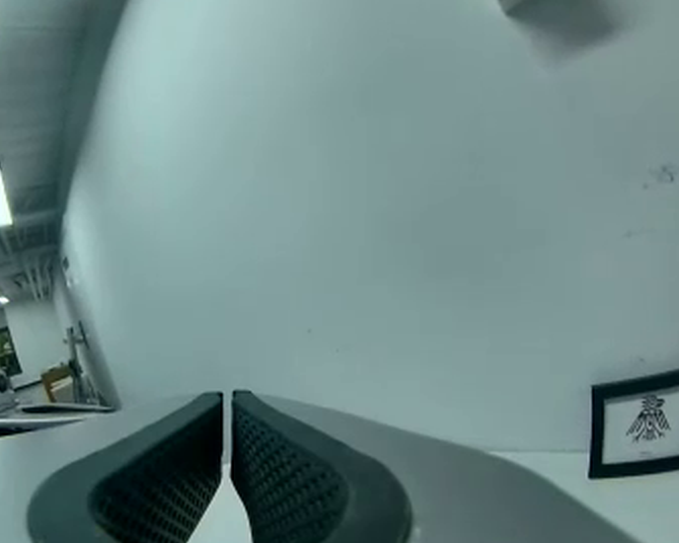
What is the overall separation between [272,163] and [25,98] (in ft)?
6.28

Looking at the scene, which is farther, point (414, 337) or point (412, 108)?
point (414, 337)

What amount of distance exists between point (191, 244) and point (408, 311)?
60.7cm

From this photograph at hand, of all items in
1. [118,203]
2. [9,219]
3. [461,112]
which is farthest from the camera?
[9,219]

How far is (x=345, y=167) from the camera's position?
1.551 feet

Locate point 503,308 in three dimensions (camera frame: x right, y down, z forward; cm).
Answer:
(21.2, 4.9, 40.4)

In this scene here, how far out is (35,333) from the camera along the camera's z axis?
8.295ft

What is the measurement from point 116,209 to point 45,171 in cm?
171.3

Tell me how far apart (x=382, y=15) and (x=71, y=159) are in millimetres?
2153

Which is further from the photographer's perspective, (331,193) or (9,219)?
(9,219)

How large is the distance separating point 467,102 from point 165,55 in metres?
0.79

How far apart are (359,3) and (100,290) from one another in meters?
2.09

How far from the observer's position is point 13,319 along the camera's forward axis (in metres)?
2.35

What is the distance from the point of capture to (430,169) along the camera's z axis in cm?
40.8

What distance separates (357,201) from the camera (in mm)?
480

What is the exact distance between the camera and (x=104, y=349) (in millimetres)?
1929

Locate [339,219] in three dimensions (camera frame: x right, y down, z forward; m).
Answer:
(0.002, -0.083, 0.506)

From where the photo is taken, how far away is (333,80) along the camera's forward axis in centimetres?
43.6

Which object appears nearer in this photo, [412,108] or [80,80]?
[412,108]

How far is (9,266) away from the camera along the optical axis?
2206 mm

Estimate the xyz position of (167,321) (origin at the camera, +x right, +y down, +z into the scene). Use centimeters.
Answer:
(-62.4, 20.0, 100.8)

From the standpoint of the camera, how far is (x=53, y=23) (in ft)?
2.43

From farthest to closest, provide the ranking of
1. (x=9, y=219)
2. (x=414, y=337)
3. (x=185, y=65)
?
(x=9, y=219) → (x=185, y=65) → (x=414, y=337)
